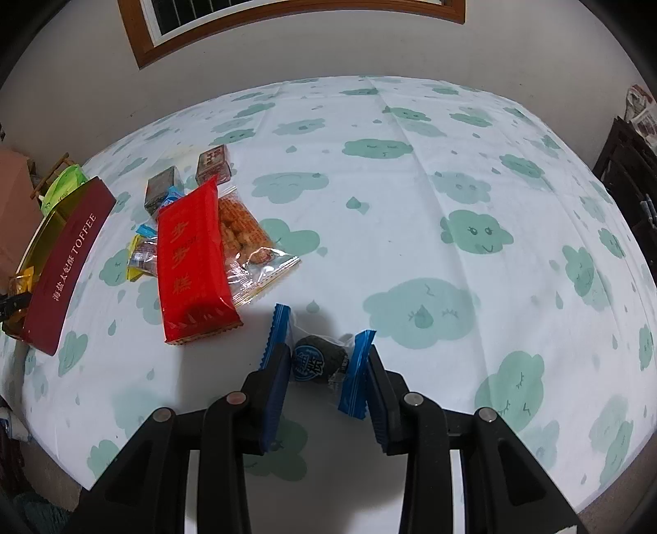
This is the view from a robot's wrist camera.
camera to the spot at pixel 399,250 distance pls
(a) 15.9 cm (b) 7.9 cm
(a) 15.9 cm

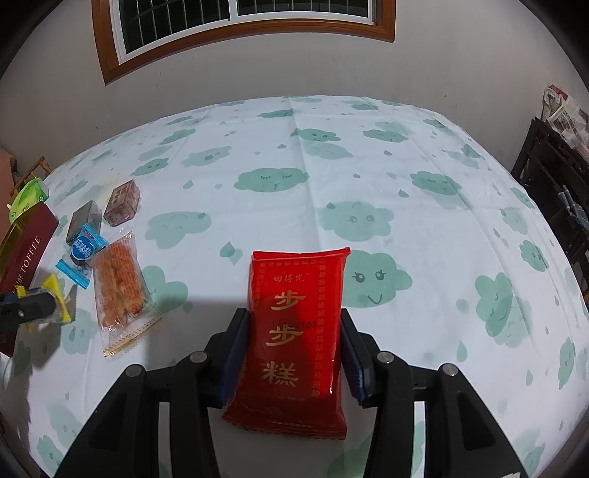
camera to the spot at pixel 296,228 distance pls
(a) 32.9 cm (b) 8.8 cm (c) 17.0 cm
(c) 17.0 cm

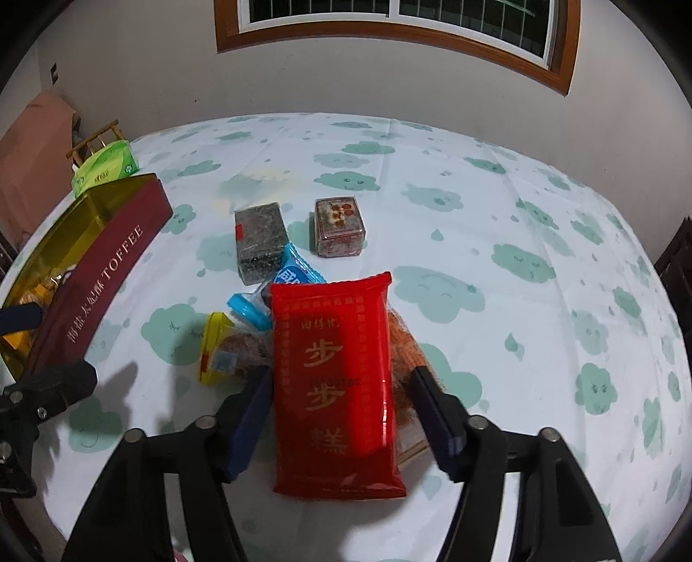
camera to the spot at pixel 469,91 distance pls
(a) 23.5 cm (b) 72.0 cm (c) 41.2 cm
(b) 72.0 cm

